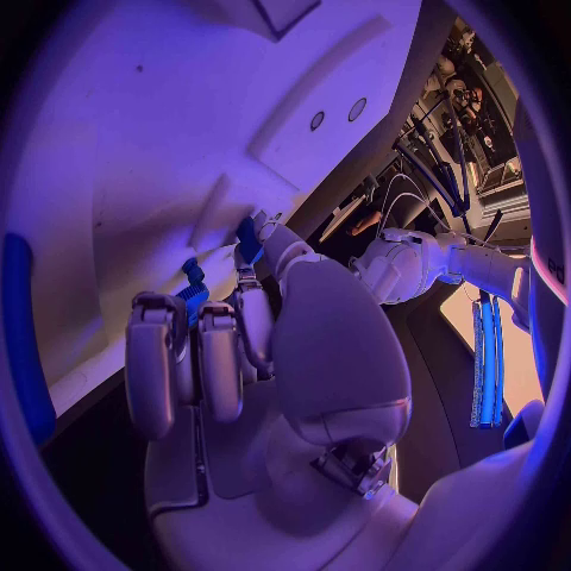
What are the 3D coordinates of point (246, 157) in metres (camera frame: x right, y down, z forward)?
(-0.020, -0.059, 0.081)

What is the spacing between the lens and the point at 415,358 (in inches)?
59.15

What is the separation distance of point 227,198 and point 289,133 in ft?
0.16

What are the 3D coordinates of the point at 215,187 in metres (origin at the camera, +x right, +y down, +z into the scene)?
(-0.038, -0.045, 0.082)

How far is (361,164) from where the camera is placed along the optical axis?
0.941ft

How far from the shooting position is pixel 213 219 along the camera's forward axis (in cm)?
9.2

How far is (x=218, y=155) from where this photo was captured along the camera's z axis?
0.215 feet

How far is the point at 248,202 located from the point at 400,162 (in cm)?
138.5

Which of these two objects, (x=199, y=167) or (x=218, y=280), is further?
(x=218, y=280)

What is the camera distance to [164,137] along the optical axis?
3.9cm

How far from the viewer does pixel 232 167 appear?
0.258 feet

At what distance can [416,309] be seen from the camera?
1.95 meters

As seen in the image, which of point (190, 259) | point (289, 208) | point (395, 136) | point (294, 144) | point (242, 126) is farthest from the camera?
point (395, 136)

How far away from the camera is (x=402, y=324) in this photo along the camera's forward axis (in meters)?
2.01

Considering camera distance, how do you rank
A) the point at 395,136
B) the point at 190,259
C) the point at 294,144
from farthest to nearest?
the point at 395,136
the point at 190,259
the point at 294,144

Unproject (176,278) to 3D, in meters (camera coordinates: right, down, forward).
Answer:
(-0.089, -0.004, 0.119)

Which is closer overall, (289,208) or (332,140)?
(332,140)

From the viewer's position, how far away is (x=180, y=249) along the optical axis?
0.318 ft

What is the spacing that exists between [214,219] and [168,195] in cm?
3.5

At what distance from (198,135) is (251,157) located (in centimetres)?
3.9

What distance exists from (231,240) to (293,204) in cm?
9.4

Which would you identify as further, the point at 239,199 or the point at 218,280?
the point at 218,280

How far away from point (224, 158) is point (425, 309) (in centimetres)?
281.9
